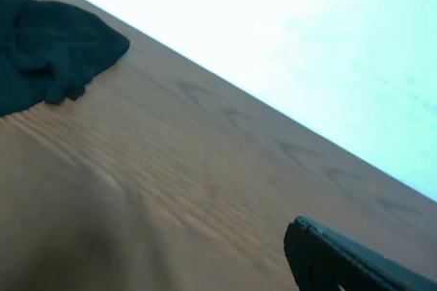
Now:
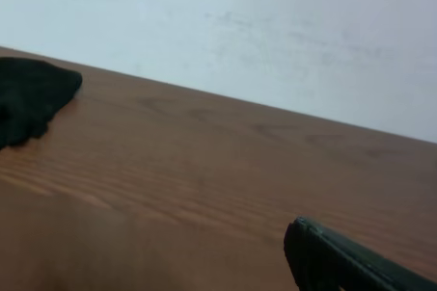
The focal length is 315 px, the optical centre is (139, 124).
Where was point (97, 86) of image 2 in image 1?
[142, 55]
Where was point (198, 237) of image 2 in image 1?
[196, 245]
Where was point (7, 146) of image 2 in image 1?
[43, 102]
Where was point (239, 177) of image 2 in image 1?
[251, 195]
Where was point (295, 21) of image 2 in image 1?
[364, 51]
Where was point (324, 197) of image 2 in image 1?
hidden
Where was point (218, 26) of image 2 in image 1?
[282, 31]
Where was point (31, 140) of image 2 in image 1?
[66, 100]
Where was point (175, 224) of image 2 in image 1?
[178, 227]
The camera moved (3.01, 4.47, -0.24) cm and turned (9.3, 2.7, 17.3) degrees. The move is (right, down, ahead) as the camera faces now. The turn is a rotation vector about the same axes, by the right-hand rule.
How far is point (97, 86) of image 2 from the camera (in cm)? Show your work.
Same point in image 1: (142, 55)
Lens distortion: small
Corrected for the turn = (142, 55) rotated by (-9.3, -2.7, -17.3) degrees = (115, 111)
Shift in y = 111 - 86 = 25 px
Pixels from centre = 111 - 124 = -13 px
Depth = (focal length * move down - pixels from centre * move ahead) / shift = (315 * 4.47 - (-13) * (-0.24)) / 25 = (1408.05 - 3.12) / 25 = 1404.93 / 25 = 56.2 cm
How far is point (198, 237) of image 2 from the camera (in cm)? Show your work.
Same point in image 1: (196, 245)
Lens distortion: small
Corrected for the turn = (196, 245) rotated by (-9.3, -2.7, -17.3) degrees = (228, 283)
Shift in y = 283 - 237 = 46 px
Pixels from centre = 283 - 124 = 159 px
Depth = (focal length * move down - pixels from centre * move ahead) / shift = (315 * 4.47 - 159 * (-0.24)) / 46 = (1408.05 - (-38.16)) / 46 = 1446.21 / 46 = 31.4 cm
